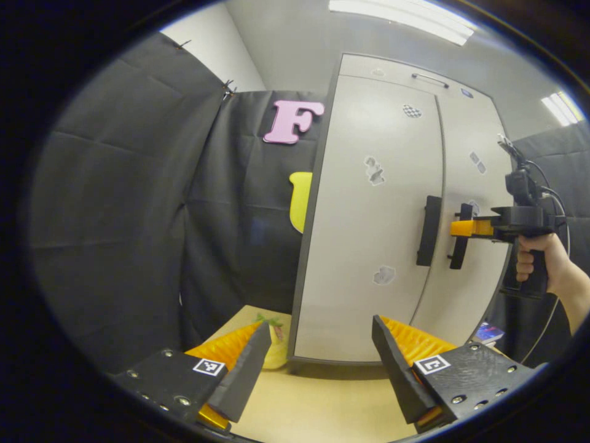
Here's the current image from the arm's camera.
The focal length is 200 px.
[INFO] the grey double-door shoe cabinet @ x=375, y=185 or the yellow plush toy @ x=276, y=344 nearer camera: the grey double-door shoe cabinet
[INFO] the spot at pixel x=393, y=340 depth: 9 centimetres
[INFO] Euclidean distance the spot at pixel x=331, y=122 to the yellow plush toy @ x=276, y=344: 65 centimetres
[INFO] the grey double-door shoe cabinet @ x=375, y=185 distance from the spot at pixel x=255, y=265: 68 centimetres
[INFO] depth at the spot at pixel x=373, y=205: 35 centimetres
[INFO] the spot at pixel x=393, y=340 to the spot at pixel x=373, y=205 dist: 30 centimetres
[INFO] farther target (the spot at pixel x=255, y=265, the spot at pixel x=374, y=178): the spot at pixel x=255, y=265
